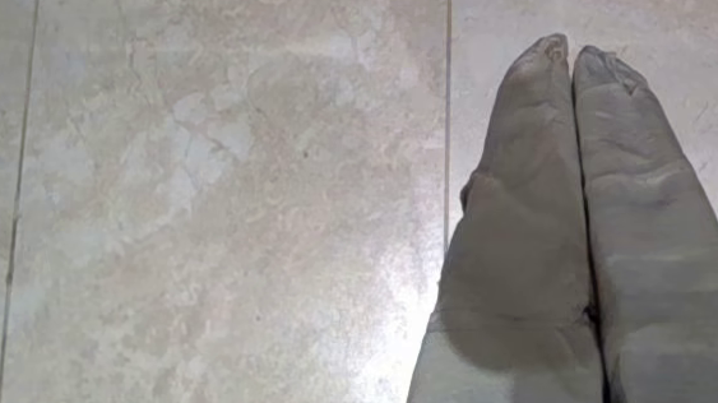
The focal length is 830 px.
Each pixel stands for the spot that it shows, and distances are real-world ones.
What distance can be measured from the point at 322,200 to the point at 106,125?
18.1cm

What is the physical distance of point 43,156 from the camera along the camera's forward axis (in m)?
0.702

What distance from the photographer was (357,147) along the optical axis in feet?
2.183

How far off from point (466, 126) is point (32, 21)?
357mm

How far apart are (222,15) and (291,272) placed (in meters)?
0.212

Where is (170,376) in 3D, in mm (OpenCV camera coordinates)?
(-138, 130, 676)

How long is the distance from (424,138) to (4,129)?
33.0 centimetres

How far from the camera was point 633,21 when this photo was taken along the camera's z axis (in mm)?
637

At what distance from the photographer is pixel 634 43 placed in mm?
637

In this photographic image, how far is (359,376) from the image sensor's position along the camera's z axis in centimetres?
65.4

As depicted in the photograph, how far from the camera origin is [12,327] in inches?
27.52

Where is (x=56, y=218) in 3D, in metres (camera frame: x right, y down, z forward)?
(-0.230, 0.011, 0.698)

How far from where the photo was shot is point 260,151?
2.221ft

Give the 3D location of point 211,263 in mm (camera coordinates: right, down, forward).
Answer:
(-110, 45, 677)

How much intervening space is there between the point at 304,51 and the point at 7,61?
0.236 meters

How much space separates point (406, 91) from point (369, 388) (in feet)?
0.751

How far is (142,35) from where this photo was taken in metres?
0.697

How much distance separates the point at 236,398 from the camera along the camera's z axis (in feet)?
2.189
